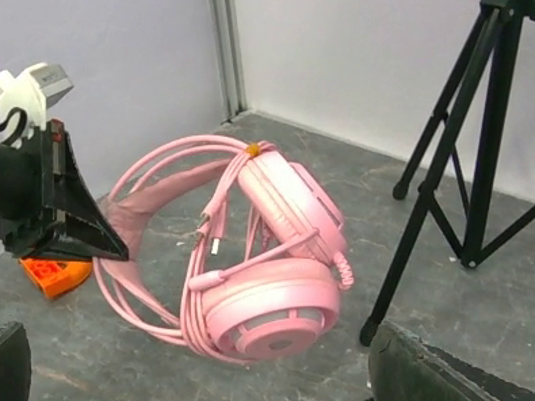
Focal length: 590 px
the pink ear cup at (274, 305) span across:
10 cm
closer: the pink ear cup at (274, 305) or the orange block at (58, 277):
the pink ear cup
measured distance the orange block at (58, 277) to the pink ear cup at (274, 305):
38 cm
